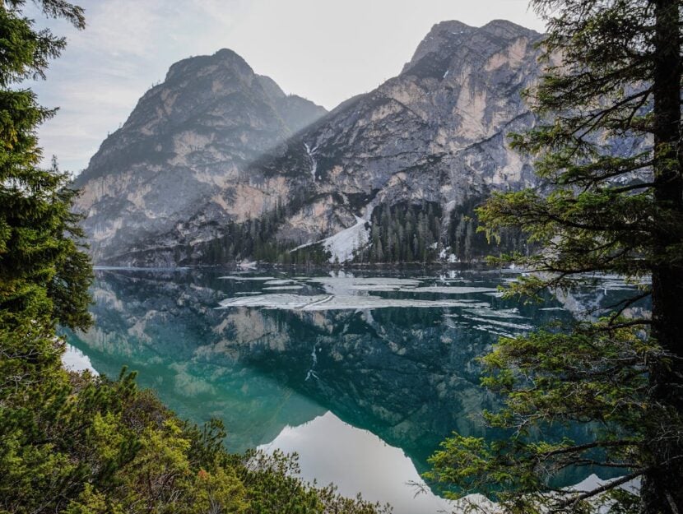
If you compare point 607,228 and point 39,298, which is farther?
point 39,298

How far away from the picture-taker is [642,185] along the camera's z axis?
4.63 m

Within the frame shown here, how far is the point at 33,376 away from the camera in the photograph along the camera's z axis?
18.1ft

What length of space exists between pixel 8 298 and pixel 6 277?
58 cm

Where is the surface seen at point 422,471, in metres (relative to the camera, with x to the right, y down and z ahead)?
(3.71, 9.83, 16.11)

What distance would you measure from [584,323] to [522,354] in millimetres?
1400

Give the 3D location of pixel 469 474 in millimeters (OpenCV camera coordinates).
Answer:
(1807, 3068, 4973)

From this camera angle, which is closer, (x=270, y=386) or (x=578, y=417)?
(x=578, y=417)

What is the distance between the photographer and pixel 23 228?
19.8 ft

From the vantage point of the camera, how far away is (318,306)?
54500 millimetres

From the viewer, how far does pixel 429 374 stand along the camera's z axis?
27.8 meters

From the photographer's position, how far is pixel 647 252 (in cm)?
504

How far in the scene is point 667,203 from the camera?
4719mm

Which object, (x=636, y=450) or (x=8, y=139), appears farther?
(x=8, y=139)

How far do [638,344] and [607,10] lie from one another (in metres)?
4.78

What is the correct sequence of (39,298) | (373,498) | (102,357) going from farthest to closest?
(102,357) > (373,498) > (39,298)

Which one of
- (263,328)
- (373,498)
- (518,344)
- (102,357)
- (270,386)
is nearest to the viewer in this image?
(518,344)

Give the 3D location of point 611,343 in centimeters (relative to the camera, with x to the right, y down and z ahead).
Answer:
(388, 124, 506)

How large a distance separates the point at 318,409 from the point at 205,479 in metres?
16.6

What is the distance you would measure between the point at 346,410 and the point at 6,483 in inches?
817

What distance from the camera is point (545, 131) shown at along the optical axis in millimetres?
5961

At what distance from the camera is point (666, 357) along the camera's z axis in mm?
4832

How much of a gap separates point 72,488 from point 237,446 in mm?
15120
